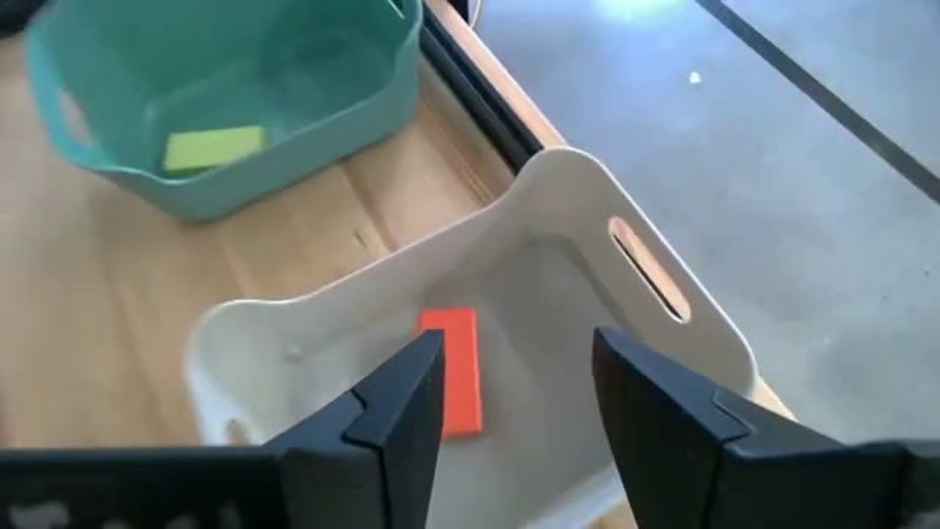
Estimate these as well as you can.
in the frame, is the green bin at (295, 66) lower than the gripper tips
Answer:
no
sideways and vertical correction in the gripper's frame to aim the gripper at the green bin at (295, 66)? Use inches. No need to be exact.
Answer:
left: 6; up: 3
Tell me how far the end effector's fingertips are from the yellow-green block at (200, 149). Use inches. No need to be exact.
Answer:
11
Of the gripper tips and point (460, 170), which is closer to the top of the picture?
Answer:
point (460, 170)
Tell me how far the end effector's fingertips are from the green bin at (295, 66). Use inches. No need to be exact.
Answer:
13
